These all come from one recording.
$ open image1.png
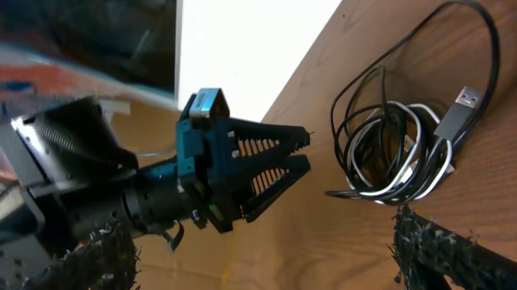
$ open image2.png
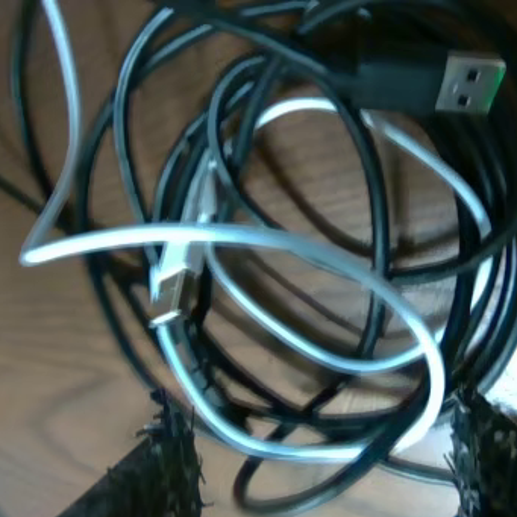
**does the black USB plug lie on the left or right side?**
Right

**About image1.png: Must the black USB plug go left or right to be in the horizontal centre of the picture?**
Left

